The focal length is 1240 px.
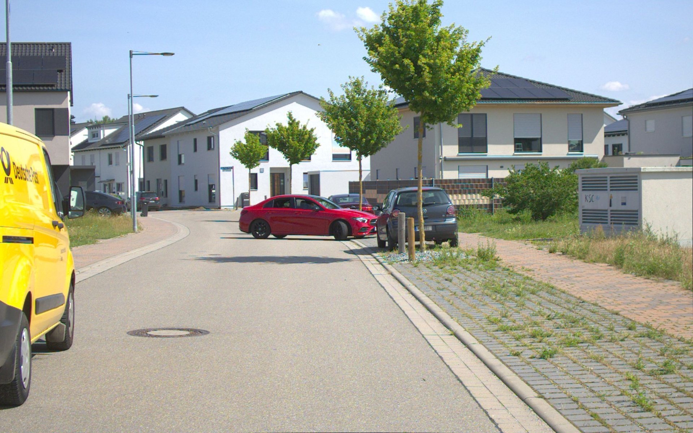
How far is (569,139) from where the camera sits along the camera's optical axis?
6686 centimetres

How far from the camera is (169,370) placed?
34.0 ft

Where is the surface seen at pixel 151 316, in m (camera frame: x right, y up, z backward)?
(-2.29, -1.23, -14.68)

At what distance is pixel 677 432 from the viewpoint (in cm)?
771

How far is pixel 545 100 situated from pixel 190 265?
44635 mm

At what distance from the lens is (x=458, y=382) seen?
996cm

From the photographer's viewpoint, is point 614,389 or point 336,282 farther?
point 336,282

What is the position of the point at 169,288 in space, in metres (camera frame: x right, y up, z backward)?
(-2.61, -1.14, -18.50)

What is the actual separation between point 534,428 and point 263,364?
3.40 meters

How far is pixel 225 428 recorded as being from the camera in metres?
7.95

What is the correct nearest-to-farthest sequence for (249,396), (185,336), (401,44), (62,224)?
(249,396) → (62,224) → (185,336) → (401,44)

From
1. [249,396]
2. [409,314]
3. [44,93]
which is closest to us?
[249,396]

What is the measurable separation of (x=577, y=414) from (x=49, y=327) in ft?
13.5

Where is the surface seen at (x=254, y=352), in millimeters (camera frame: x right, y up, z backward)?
(-838, -1300, -11509)

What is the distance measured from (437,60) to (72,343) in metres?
14.8

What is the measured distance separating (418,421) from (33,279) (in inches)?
111

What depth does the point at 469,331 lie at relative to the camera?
515 inches

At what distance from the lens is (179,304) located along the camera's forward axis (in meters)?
16.1

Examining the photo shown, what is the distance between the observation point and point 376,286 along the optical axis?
19.4m

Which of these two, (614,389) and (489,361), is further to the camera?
(489,361)

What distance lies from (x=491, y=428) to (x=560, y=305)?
7432 millimetres

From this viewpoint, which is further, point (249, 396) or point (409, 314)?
point (409, 314)

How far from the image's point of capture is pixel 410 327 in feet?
44.9
